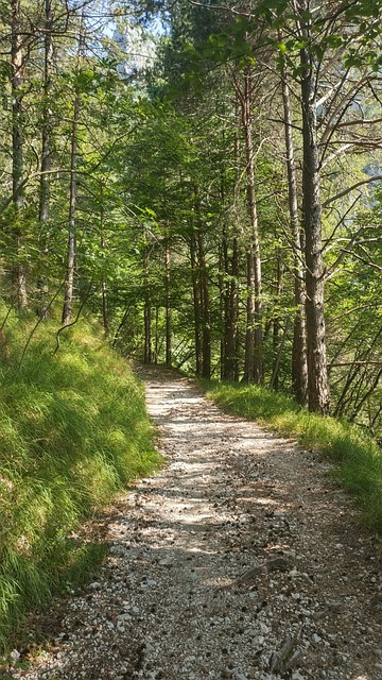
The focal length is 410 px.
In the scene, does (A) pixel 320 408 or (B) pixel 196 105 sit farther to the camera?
(B) pixel 196 105

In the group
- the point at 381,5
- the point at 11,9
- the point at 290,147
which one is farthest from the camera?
the point at 290,147

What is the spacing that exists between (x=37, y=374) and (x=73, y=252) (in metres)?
3.26

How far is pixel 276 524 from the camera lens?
14.4 feet

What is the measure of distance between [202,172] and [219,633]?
13407 millimetres

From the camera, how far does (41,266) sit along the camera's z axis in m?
5.35

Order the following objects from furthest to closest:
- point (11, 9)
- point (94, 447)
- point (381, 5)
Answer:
1. point (11, 9)
2. point (94, 447)
3. point (381, 5)

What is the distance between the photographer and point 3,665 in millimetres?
2553

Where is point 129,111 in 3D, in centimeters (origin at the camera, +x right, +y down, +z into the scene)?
(-83, -312, 557)

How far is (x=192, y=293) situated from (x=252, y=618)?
17.7m

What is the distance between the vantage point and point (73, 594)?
3285mm

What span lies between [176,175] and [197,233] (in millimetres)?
2313

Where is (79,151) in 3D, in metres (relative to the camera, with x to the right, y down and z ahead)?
(-2.86, -4.81, 10.42)

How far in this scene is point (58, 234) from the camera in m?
5.62

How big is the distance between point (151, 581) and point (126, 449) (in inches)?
89.8

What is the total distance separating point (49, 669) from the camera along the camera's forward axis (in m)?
2.59

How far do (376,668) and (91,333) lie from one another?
10.6 meters

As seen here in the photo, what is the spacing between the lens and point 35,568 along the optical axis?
3176mm

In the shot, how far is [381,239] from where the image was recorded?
7129 millimetres

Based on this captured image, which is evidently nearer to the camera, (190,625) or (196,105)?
(190,625)

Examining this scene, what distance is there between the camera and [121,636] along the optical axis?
2.91m

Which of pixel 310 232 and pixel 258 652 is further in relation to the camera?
pixel 310 232

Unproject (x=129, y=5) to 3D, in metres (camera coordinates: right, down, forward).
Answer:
(-1.16, -6.37, 7.79)
